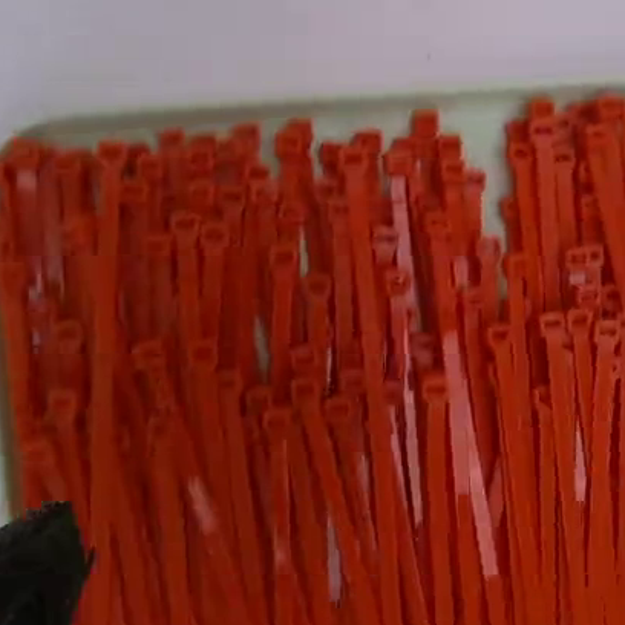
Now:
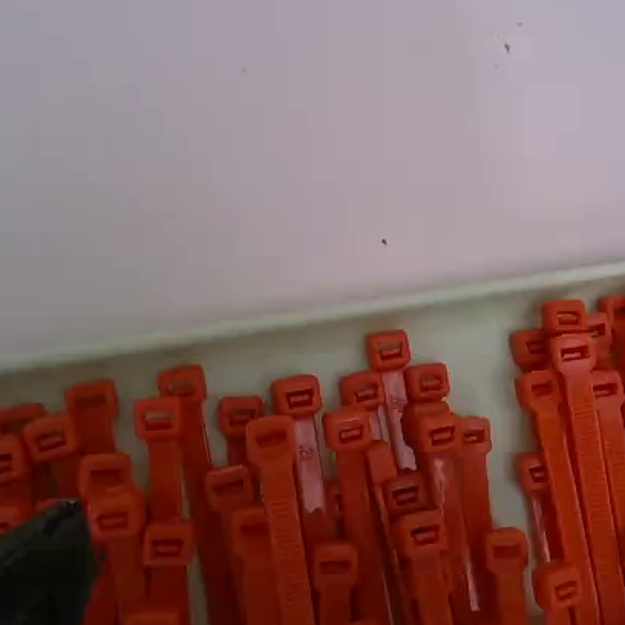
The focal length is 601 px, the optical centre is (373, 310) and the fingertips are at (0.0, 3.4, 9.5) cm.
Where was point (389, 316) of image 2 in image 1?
[428, 99]
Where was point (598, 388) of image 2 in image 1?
[557, 156]
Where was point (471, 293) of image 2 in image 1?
[480, 89]
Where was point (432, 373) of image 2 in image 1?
[452, 138]
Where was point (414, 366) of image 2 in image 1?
[441, 134]
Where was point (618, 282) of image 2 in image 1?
[581, 92]
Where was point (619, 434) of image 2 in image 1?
[568, 186]
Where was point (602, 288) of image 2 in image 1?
[570, 95]
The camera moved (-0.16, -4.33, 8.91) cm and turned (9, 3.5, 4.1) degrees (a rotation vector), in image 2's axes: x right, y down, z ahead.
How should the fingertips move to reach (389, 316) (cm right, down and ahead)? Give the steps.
Same point in image 1: (428, 99)
Lens distortion: small
Corrected for the turn = (428, 99) rotated by (-9, -3.5, -4.1) degrees = (378, 199)
Parallax in y = 199 - 316 = -117 px
Pixels from centre = 199 - 310 = -111 px
Depth = (focal length * move down - pixels from centre * move ahead) / parallax = (601 * (-4.33) - (-111) * 8.91) / (-117) = (-2602.33 - (-989.01)) / (-117) = -1613.32 / (-117) = 13.8 cm
Right of the camera = (x - centre x) * depth / focal length = (389 - 373) * 13.8 / 601 = 0.4 cm
Down from the camera = (y - centre y) * depth / focal length = (316 - 310) * 13.8 / 601 = 0.1 cm
From the fingertips = (right, down, depth) - fingertips = (0.4, 0.1, 13.8) - (0.0, 3.4, 9.5) = (0.4, -3.3, 4.3) cm
Is that point where the fingertips would close? no
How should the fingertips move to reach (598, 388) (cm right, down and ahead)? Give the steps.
Same point in image 1: (557, 156)
Lens distortion: small
Corrected for the turn = (557, 156) rotated by (-9, -3.5, -4.1) degrees = (505, 244)
Parallax in y = 244 - 388 = -144 px
Pixels from centre = 244 - 310 = -66 px
Depth = (focal length * move down - pixels from centre * move ahead) / parallax = (601 * (-4.33) - (-66) * 8.91) / (-144) = (-2602.33 - (-588.06)) / (-144) = -2014.27 / (-144) = 14.0 cm
Right of the camera = (x - centre x) * depth / focal length = (598 - 373) * 14.0 / 601 = 5.2 cm
Down from the camera = (y - centre y) * depth / focal length = (388 - 310) * 14.0 / 601 = 1.8 cm
From the fingertips = (right, down, depth) - fingertips = (5.2, 1.8, 14.0) - (0.0, 3.4, 9.5) = (5.2, -1.6, 4.5) cm
Is that point where the fingertips would close? no
